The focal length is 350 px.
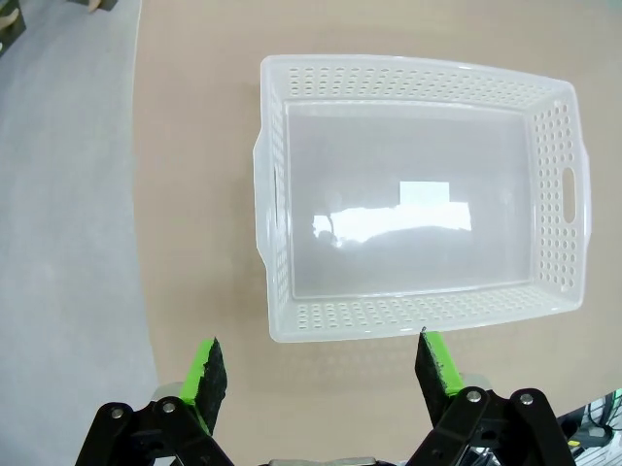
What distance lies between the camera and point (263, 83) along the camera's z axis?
0.24m

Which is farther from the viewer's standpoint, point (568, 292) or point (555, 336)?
point (555, 336)

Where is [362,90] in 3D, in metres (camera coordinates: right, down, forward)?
(0.046, -0.130, 0.290)

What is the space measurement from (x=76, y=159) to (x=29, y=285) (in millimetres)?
600

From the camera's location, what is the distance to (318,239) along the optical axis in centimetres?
32.0

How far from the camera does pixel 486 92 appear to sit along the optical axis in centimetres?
28.2

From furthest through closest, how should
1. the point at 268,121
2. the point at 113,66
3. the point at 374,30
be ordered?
the point at 113,66, the point at 374,30, the point at 268,121

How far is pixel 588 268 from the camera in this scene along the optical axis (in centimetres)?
32.8

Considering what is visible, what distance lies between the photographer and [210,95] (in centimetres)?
30.7

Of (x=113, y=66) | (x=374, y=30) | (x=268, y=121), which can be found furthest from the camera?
(x=113, y=66)

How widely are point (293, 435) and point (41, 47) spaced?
5.992ft

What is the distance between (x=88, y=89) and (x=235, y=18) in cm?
123.1

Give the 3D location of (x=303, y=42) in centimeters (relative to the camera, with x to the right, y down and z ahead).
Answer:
(-0.6, -18.8, 30.3)

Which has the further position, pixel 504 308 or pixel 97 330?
pixel 97 330

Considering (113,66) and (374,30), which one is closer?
(374,30)

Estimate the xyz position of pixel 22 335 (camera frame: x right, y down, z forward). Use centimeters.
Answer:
(-132.9, 45.1, 119.2)

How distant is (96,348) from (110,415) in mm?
1435

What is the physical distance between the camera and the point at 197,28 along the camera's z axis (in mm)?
300

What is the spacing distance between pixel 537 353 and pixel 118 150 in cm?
135.7

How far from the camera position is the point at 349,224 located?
32.0 cm

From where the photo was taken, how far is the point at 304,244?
320 millimetres

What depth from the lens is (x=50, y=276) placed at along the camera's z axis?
117.7cm

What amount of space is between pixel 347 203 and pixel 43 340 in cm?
158.0
